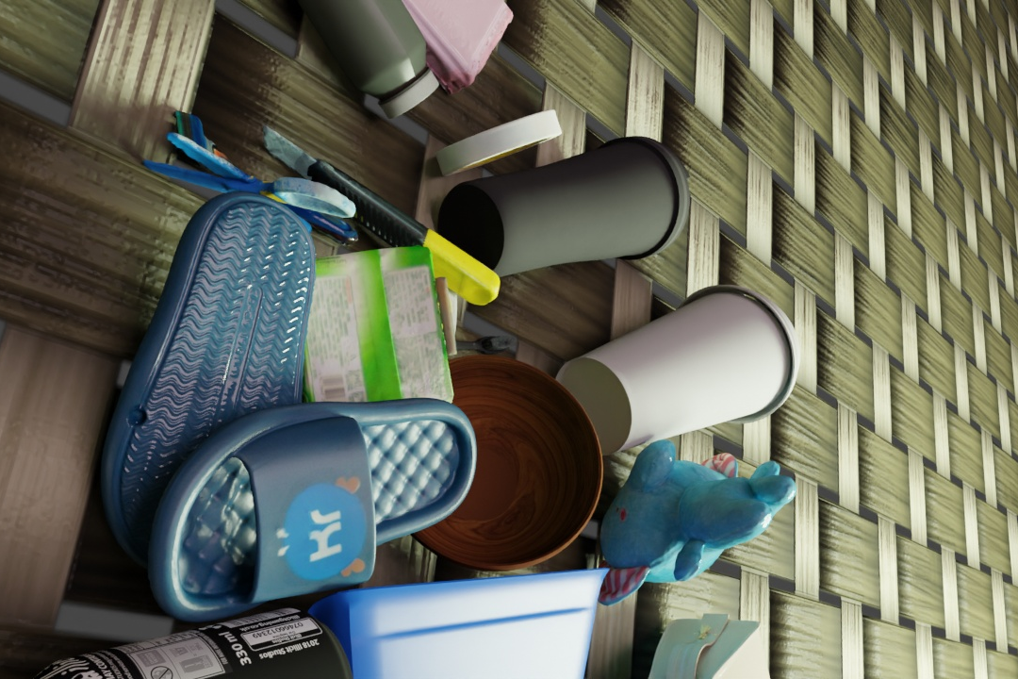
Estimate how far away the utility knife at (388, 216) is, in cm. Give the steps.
Opposite edges: (264, 140), (497, 297)
Actual size parallel to the image plane ≈ 18.9 cm
Size in the image = √((497 − 264)² + (297 − 140)²) = 281 px
Focal length ≈ 860 px
Depth = focal length × actual size ÷ size in the image = 860 × 18.9 ÷ 281 = 57.8 cm
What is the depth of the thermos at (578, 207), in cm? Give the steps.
Opposite edges: (437, 226), (688, 189)
Actual size parallel to the image plane ≈ 20.4 cm
Size in the image = √((688 − 437)² + (226 − 189)²) = 254 px
Depth = focal length × actual size ÷ size in the image = 860 × 20.4 ÷ 254 = 69.1 cm
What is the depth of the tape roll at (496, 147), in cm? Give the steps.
Opposite edges: (430, 170), (559, 121)
Actual size parallel to the image plane ≈ 10.2 cm
Size in the image = √((559 − 430)² + (170 − 121)²) = 138 px
Depth = focal length × actual size ÷ size in the image = 860 × 10.2 ÷ 138 = 63.6 cm
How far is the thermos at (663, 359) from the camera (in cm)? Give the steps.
Opposite edges: (596, 434), (792, 326)
Actual size parallel to the image plane ≈ 19.6 cm
Size in the image = √((792 − 596)² + (434 − 326)²) = 224 px
Depth = focal length × actual size ÷ size in the image = 860 × 19.6 ÷ 224 = 75.2 cm
